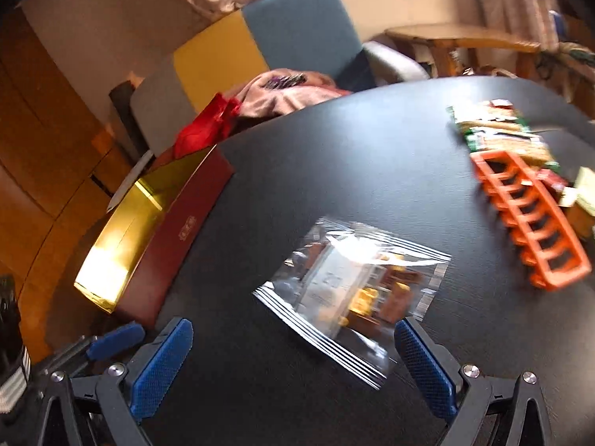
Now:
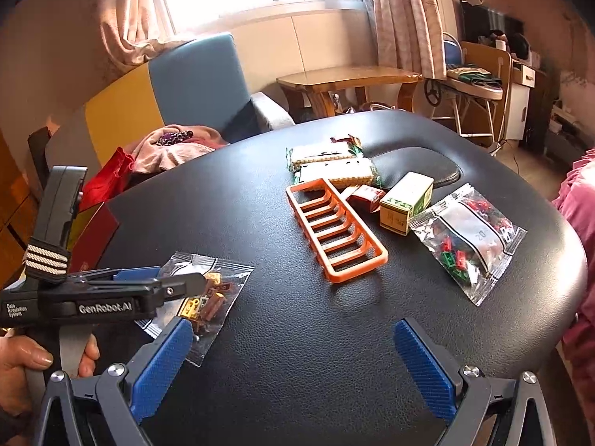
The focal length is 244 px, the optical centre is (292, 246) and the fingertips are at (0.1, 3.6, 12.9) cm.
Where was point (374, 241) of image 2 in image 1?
[574, 243]
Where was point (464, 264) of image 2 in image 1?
out of view
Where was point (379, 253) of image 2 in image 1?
[579, 259]
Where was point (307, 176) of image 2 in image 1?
[488, 144]
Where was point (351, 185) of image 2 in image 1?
[527, 163]
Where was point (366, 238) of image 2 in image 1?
[562, 236]
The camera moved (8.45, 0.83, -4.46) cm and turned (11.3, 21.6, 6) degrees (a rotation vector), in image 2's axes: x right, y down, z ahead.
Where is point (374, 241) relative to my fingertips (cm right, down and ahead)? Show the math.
Match in image 1: (574, 243)
Lens distortion: too large to triangulate
Depth by eye: about 18.6 cm
Right of the camera: about 6.5 cm
Down from the camera: about -0.4 cm
Offset = (right, down, depth) - fingertips = (6.5, -0.4, 18.6) - (0.1, 3.6, 12.9) = (6.4, -4.0, 5.7) cm
Between the fingers? no
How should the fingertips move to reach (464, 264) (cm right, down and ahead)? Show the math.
Match in image 1: out of view, so can't triangulate
Depth by eye: about 16.8 cm
Right of the camera: about 14.5 cm
Down from the camera: about 1.4 cm
Offset = (right, down, depth) - fingertips = (14.5, 1.4, 16.8) - (0.1, 3.6, 12.9) = (14.4, -2.2, 3.9) cm
Between the fingers? no
